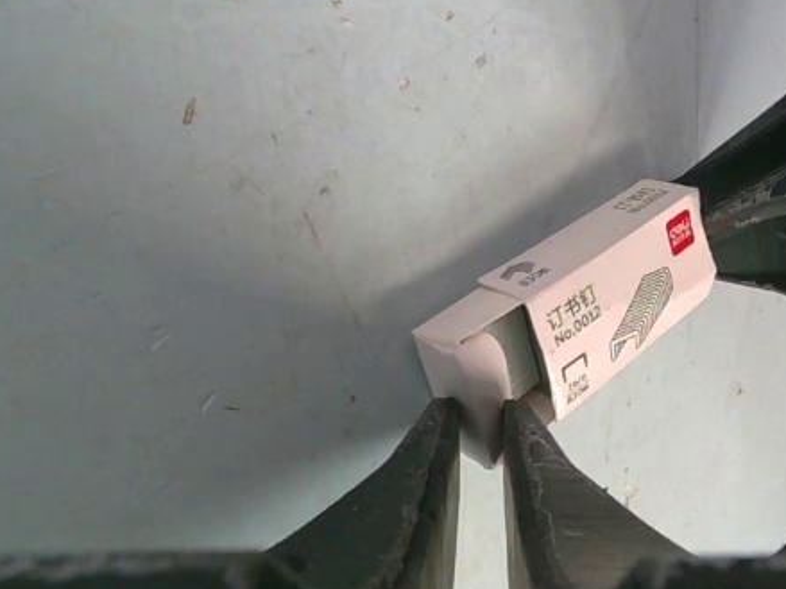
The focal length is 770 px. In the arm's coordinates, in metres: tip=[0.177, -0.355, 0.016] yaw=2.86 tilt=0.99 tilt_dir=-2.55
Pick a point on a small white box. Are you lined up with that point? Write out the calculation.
Small white box: pixel (559, 315)
Going straight down, the gripper lands at: (445, 408)
Gap right in the image ≈ 0.013 m
Gap up in the image ≈ 0.019 m
Image right, in the arm's axes = (cos(yaw), sin(yaw)) = (cos(2.86), sin(2.86)) = (-0.961, 0.278)
Image up, in the arm's axes = (-sin(yaw), cos(yaw)) = (-0.278, -0.961)
Move = gap right × image right + gap up × image up = 0.013 × (-0.961, 0.278) + 0.019 × (-0.278, -0.961) = (-0.018, -0.015) m
Target = tip + move = (0.177, -0.355) + (-0.018, -0.015) = (0.159, -0.370) m
Distance to move = √((-0.018)² + (-0.015)²) = 0.023 m
Lined up (within 0.02 m)? 0.023 ≥ 0.02, so no
